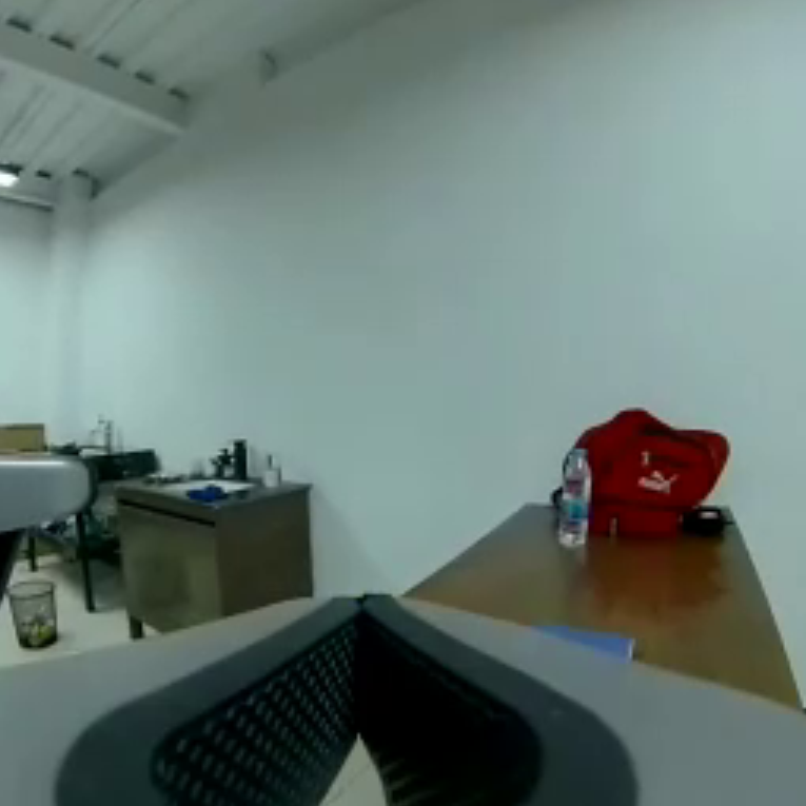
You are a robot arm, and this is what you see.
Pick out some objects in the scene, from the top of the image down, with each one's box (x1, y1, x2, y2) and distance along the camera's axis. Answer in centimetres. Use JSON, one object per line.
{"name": "red bag", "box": [575, 408, 730, 537], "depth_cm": 104.8}
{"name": "clear plastic bottle", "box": [556, 449, 591, 547], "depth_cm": 102.5}
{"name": "wooden desk", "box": [111, 484, 313, 638], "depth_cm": 167.1}
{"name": "wooden desk", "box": [408, 503, 800, 708], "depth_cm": 61.3}
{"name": "trash bin", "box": [6, 578, 57, 651], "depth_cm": 180.5}

